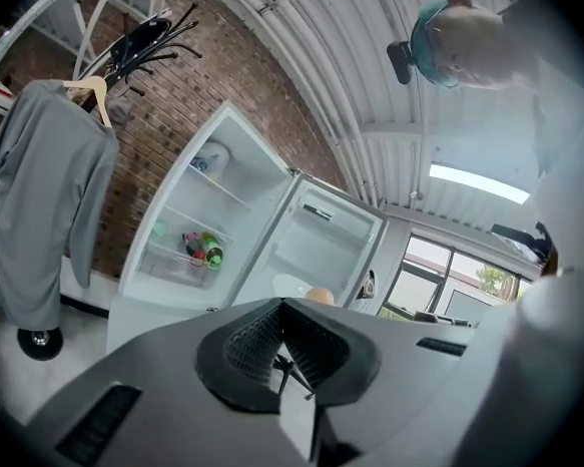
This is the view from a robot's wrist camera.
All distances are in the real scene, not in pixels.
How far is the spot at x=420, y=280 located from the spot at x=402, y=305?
Around 2.0 ft.
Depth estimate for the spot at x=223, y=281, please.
Roughly 2.4 ft.
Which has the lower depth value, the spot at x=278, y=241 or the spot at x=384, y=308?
Should be the spot at x=278, y=241.
